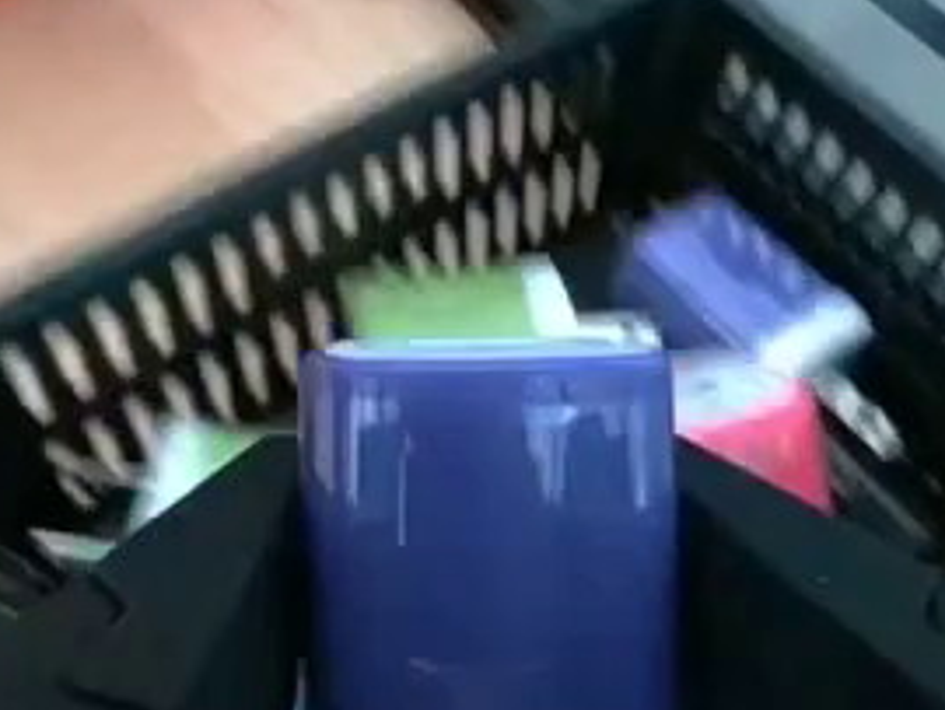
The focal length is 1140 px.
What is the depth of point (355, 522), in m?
0.083
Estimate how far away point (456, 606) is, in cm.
8.1
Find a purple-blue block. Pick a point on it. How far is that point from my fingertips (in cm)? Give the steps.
Where the fingertips would meet: at (472, 478), depth ≈ 10.9 cm
Purple-blue block: at (481, 442), depth ≈ 8.1 cm
Forward = object depth - fingertip depth = 8.1 - 10.9 = -2.8 cm
Right of the fingertips ≈ -0.2 cm
Down from the fingertips ≈ -0.7 cm
Distance = sqrt(forward^2 + right^2 + down^2) = sqrt((-2.8)^2 + (-0.2)^2 + (-0.7)^2) = 2.9 cm
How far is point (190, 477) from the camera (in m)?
0.156
